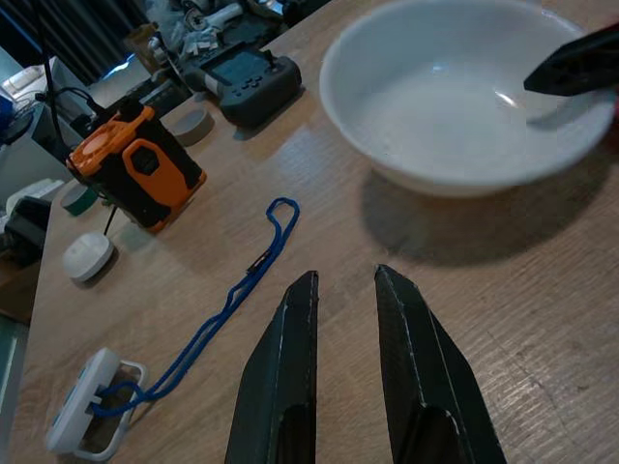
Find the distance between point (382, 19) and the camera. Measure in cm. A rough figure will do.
roughly 26 cm

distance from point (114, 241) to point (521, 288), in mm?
roughly 364 mm

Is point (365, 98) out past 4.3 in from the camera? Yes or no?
yes

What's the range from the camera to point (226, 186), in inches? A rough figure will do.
roughly 15 in

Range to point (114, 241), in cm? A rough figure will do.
roughly 40 cm

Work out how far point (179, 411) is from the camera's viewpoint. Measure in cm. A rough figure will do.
roughly 23 cm

